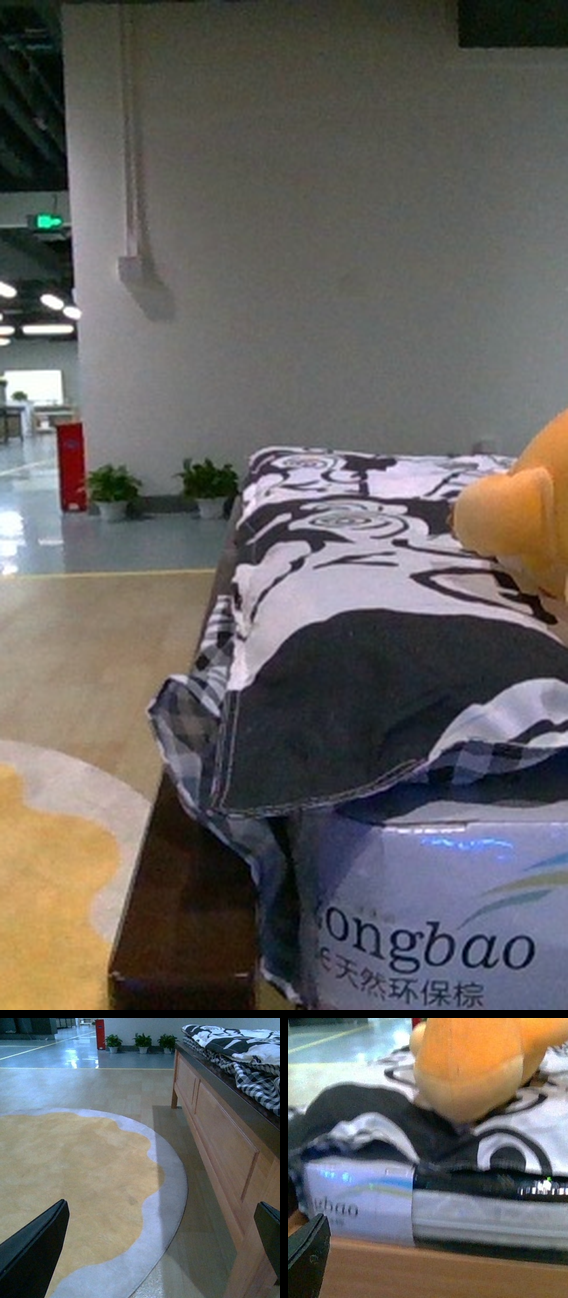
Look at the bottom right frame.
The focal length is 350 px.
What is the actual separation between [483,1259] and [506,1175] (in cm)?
8.5

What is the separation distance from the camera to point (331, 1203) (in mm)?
345

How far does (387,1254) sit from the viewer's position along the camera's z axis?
0.348 metres

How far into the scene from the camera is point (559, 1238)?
0.985 ft

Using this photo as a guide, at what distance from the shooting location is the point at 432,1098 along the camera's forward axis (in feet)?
1.024

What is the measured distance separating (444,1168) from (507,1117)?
3.01 inches

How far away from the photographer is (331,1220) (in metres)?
0.353

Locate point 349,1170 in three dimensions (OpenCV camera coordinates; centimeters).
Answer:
(-7.4, 1.1, 33.3)

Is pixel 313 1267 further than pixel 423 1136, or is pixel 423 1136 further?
pixel 423 1136

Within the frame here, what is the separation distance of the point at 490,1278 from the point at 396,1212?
4.33 inches

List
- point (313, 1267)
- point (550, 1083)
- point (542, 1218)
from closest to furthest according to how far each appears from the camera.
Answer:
point (313, 1267)
point (542, 1218)
point (550, 1083)

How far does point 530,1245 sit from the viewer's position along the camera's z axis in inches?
12.20

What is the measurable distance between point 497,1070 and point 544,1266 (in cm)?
18.1

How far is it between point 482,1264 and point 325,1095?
9.32 inches

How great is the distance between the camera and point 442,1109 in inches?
12.37

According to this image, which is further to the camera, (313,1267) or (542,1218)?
(542,1218)

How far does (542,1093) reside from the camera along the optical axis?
365mm

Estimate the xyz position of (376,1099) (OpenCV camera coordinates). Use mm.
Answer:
(-54, -61, 364)

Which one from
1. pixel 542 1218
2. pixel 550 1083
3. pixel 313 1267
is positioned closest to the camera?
pixel 313 1267

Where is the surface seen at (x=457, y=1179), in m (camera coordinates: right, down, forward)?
(0.027, 0.019, 0.312)

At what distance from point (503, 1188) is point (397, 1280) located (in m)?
0.151

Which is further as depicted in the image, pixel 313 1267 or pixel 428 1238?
pixel 428 1238

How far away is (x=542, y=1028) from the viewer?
34.9 centimetres
